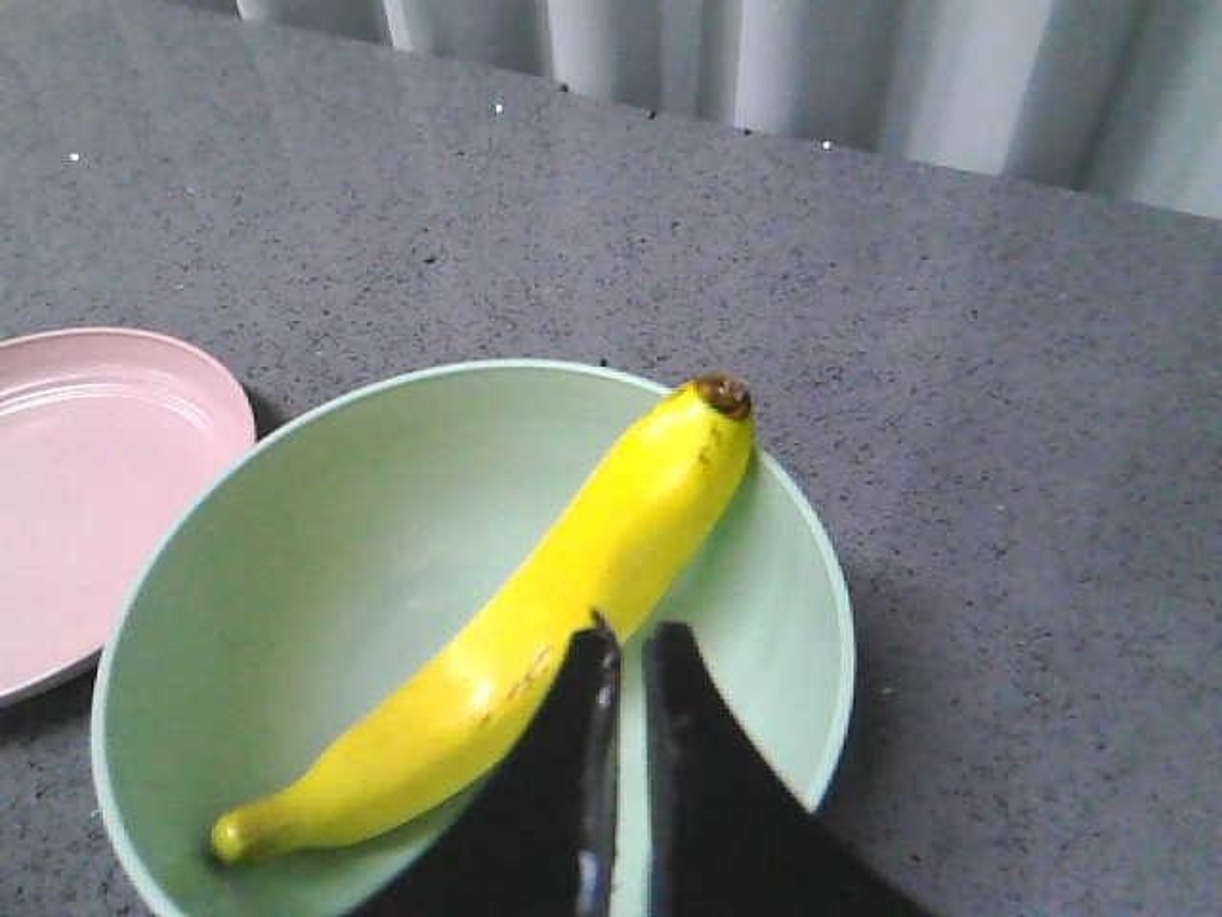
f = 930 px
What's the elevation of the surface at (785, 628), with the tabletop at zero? About 2.8 inches
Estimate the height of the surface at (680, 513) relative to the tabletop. About 3.6 inches
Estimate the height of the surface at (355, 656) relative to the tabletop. About 0.8 inches
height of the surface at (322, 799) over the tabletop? About 2.0 inches
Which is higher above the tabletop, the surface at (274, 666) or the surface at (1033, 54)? The surface at (1033, 54)
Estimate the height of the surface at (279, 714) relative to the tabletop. About 1.5 inches
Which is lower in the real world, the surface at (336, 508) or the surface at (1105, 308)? The surface at (1105, 308)
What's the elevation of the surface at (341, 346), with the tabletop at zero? About 0.0 inches
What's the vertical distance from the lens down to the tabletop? About 12.0 inches
